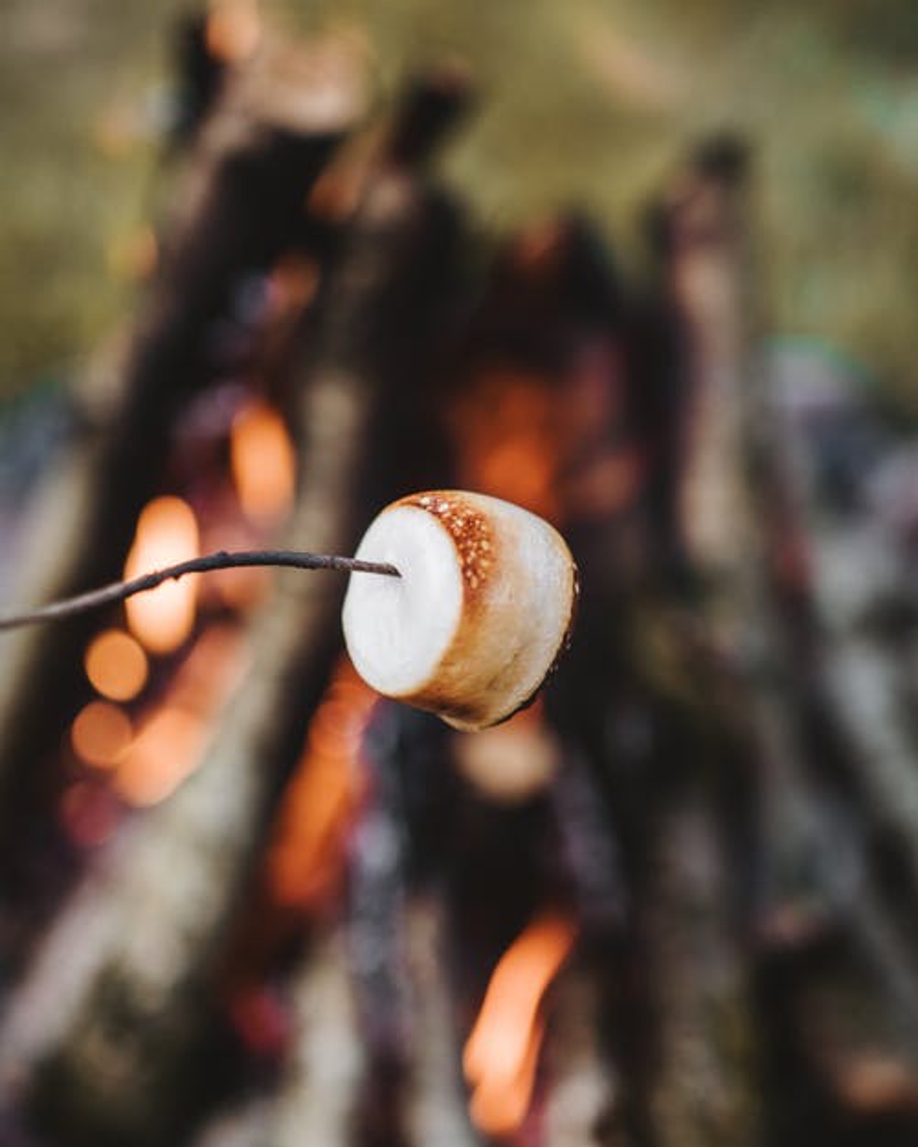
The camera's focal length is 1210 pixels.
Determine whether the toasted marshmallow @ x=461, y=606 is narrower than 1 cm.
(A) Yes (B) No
(B)
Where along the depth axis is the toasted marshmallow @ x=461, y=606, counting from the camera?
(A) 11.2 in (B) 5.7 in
(B)
